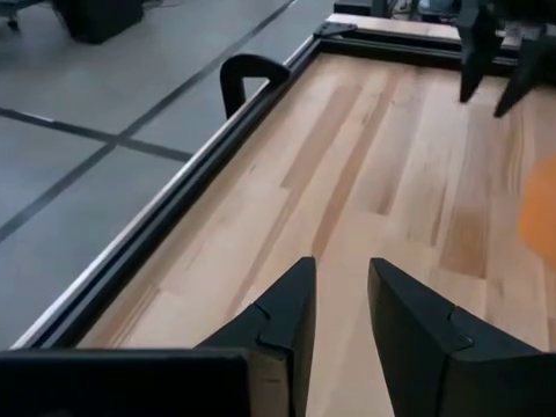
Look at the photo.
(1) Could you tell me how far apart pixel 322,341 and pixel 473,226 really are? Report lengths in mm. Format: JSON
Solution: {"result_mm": 180}
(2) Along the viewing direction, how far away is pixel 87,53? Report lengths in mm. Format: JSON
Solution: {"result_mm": 3044}
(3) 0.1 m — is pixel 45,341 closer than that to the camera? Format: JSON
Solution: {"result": false}
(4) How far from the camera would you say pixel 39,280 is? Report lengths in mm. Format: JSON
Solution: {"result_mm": 1491}
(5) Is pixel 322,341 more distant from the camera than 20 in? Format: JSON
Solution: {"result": false}
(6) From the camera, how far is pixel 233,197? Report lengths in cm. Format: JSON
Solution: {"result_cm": 38.9}
